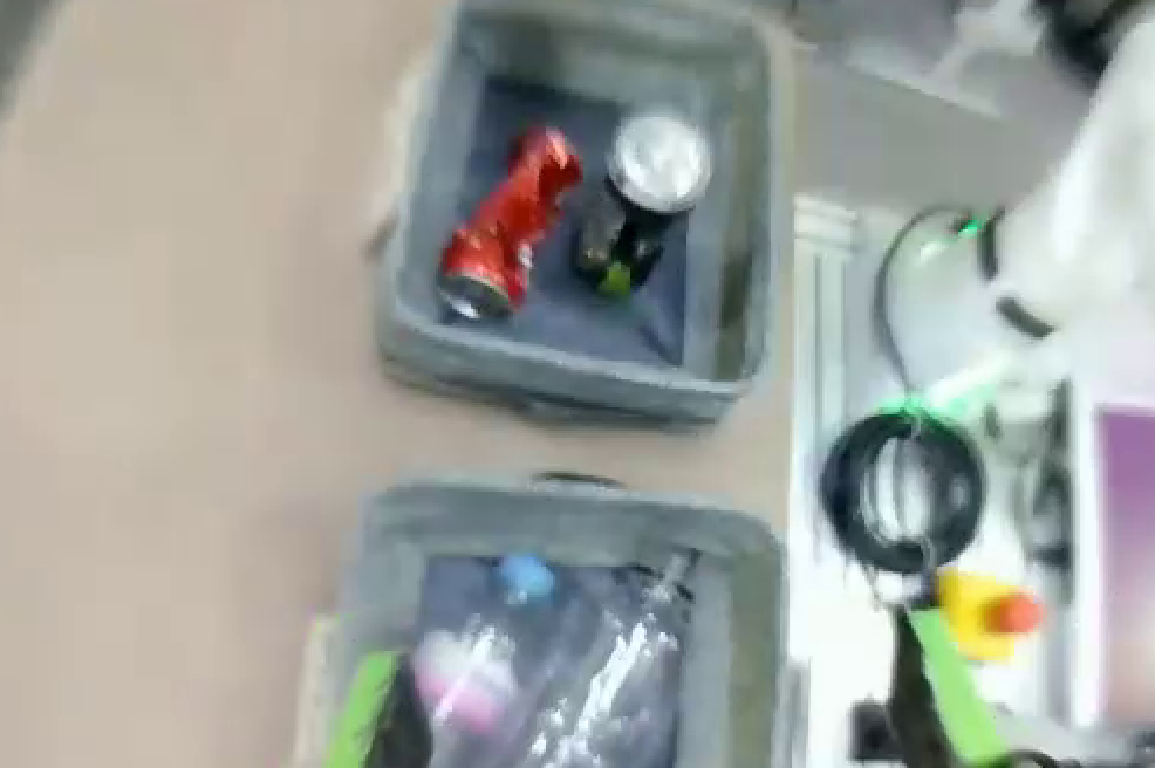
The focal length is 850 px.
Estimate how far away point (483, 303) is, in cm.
50.5
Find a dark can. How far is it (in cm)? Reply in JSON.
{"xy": [643, 195], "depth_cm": 44.3}
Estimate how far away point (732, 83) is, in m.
0.60
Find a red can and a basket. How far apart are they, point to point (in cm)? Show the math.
Red can: pixel (509, 228), depth ~ 51.1 cm
Basket: pixel (577, 382), depth ~ 47.6 cm
Difference across the image ~ 10.7 cm
Depth difference = 51.1 - 47.6 = 3.5 cm
Distance = sqrt(difference across the image**2 + depth difference**2) = sqrt(10.7**2 + 3.5**2) = 11.3 cm
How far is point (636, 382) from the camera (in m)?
0.47
